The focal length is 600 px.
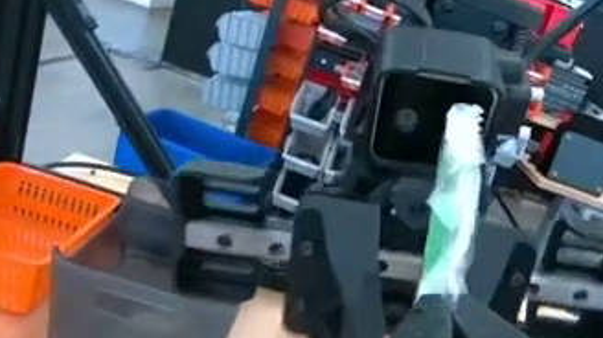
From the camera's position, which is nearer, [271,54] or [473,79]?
[473,79]

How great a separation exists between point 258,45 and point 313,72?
0.420 m

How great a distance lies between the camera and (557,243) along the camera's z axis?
219mm

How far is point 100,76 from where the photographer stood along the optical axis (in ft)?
1.949

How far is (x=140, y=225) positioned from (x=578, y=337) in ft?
1.506

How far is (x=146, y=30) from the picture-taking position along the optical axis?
484.0 cm

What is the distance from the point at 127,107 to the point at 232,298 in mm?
384

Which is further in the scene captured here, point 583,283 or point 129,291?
point 129,291

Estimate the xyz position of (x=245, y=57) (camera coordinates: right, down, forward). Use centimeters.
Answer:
(-23.5, -48.3, 273.0)

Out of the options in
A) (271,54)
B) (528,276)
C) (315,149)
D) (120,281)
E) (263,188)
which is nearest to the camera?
(528,276)

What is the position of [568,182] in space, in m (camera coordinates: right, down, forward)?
(0.986, 0.048, 2.086)

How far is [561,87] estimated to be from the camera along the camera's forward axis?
12.086ft

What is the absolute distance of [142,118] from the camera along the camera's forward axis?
605 mm

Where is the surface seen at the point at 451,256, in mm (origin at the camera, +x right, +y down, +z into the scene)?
(30, 17, 116)

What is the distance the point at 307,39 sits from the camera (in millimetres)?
2516

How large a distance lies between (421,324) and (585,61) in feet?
16.673

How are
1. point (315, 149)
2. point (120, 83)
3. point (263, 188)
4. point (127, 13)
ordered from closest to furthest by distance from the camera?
point (263, 188) → point (120, 83) → point (315, 149) → point (127, 13)

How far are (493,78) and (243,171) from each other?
0.104 meters

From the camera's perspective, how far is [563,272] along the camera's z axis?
0.221 m

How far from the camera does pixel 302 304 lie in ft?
0.724

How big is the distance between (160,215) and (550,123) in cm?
191.5

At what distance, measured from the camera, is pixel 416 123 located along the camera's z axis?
0.741 feet

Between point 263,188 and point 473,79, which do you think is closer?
point 473,79
